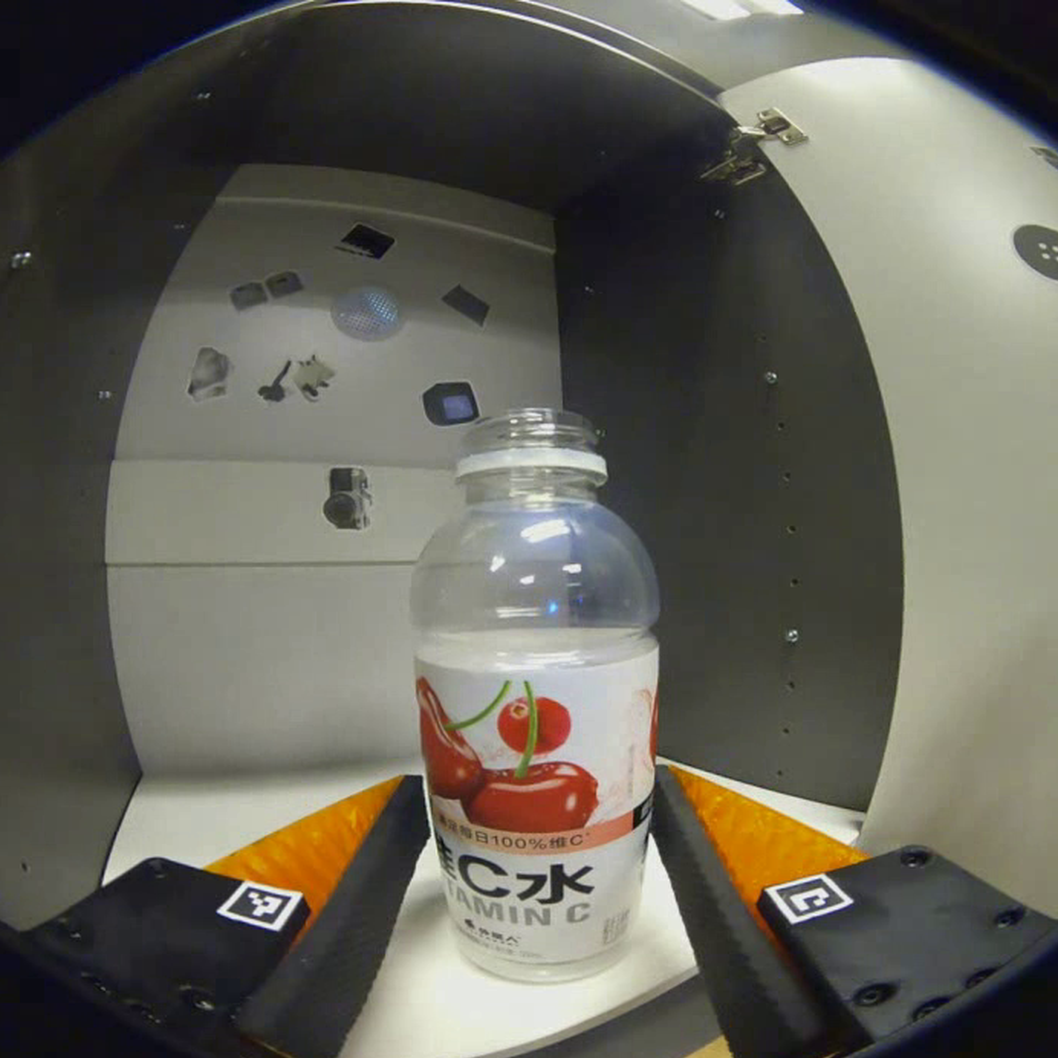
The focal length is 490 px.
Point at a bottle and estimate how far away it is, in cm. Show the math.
Pixel: (537, 601)
Edge pixels: (418, 694), (655, 694)
Size in the image = 655 - 418 = 237 px
Physical size ≈ 5.6 cm
Depth = focal length * physical size / size in the image = 490 * 5.6 / 237 = 11.6 cm
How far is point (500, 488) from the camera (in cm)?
11.9
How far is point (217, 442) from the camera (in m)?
0.286
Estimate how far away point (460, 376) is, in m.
0.391
